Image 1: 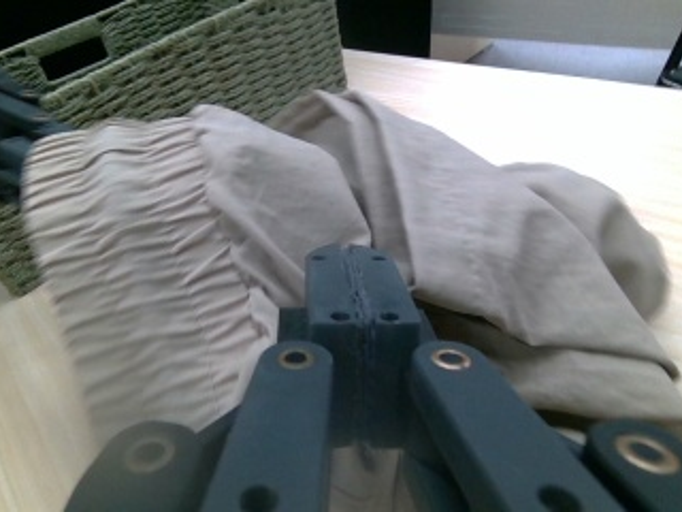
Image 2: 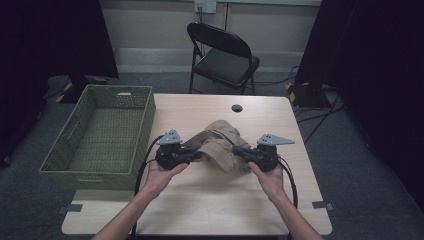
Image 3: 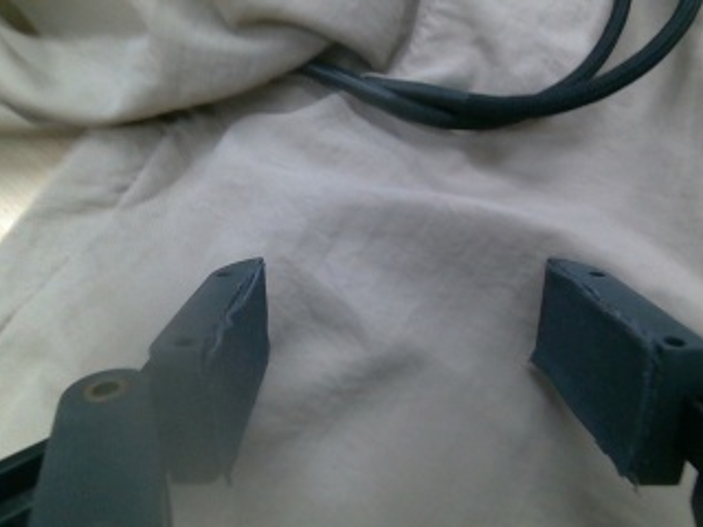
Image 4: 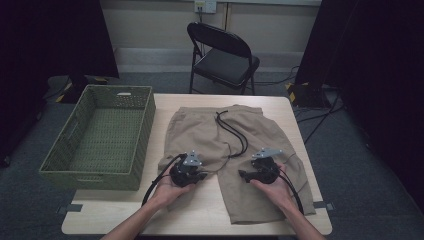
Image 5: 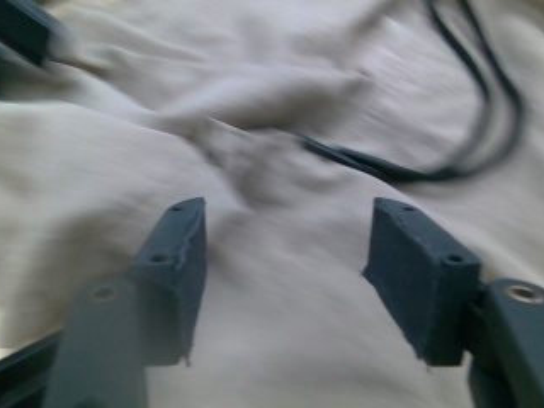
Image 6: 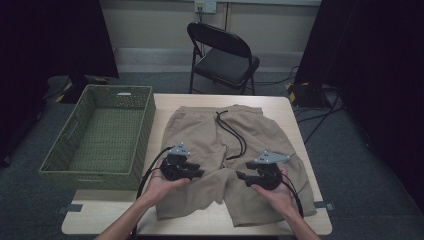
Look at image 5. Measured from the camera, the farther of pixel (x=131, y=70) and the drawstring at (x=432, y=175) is pixel (x=131, y=70).
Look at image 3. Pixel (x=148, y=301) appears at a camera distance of 11.4 cm.
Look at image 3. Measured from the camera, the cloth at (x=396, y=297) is 10.6 cm away.
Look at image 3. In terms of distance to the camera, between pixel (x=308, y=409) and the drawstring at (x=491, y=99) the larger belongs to the drawstring at (x=491, y=99).
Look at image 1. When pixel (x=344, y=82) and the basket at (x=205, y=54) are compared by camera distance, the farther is pixel (x=344, y=82).
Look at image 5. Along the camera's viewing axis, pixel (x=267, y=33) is 27.4 cm out.
